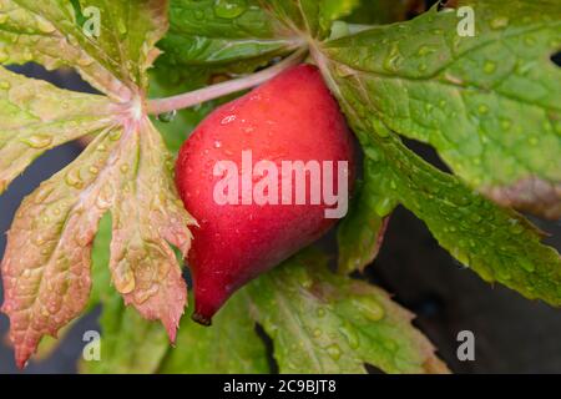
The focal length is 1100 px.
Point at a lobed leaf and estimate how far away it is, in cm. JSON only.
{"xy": [150, 230], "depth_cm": 20.4}
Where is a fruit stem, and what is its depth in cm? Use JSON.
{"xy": [223, 87], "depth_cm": 22.1}
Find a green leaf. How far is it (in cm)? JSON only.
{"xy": [335, 323], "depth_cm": 24.7}
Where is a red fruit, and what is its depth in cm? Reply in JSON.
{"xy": [253, 225], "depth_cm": 20.8}
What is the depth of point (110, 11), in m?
0.20
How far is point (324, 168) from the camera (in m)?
0.21
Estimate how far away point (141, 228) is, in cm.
20.4
